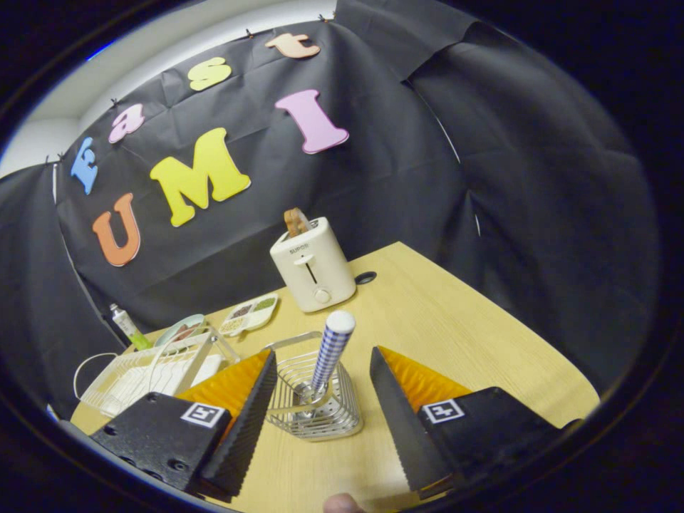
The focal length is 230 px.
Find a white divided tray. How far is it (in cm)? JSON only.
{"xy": [249, 315], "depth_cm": 51.5}
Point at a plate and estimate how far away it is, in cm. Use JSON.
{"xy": [182, 330], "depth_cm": 59.0}
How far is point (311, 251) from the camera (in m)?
0.387
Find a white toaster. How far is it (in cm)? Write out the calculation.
Position in the image: (311, 264)
Edges: (284, 281), (342, 253)
Apparent size = √((342 - 284)² + (281 - 253)²) = 64 px
Real size ≈ 11.8 cm
Depth = focal length × real size / apparent size = 230 × 11.8 / 64 = 42.4 cm
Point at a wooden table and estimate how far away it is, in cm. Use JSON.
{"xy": [466, 335], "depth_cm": 20.9}
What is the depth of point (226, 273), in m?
0.729
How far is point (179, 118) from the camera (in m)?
0.563
